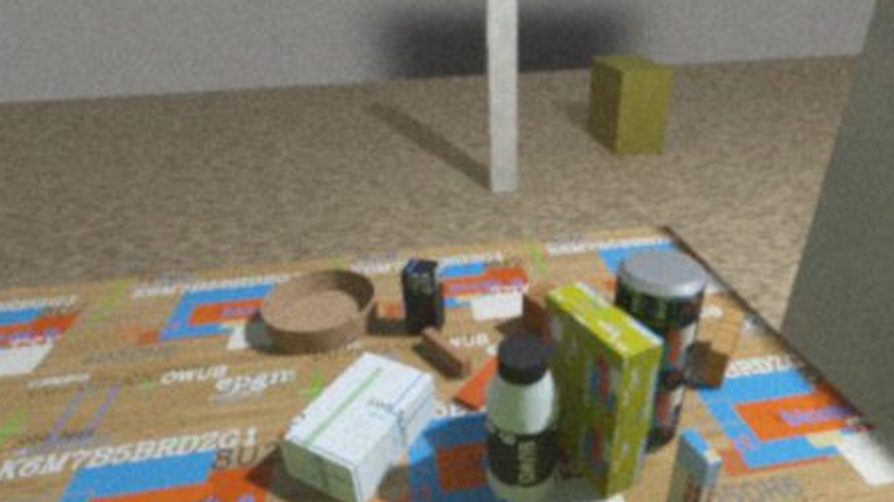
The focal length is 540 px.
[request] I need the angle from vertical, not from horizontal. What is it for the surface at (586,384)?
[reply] Around 0°.
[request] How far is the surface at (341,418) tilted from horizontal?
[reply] Around 0°.
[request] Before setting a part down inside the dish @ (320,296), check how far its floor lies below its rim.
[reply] Around 25 millimeters.
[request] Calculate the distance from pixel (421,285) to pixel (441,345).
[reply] Around 54 millimeters.
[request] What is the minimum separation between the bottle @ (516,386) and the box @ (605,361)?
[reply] Around 12 millimeters.
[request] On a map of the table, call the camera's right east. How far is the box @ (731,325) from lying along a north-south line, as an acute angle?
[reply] Around 38°.
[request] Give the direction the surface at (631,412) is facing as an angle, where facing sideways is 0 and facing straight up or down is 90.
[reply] Around 0°.
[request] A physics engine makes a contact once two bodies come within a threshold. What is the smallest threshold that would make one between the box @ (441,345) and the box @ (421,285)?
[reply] Around 7 millimeters.
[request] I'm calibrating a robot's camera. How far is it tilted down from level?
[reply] Around 29°.
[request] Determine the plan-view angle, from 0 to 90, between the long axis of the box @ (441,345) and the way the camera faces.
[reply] Around 35°.
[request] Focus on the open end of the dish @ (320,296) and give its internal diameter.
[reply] Around 100 millimeters.
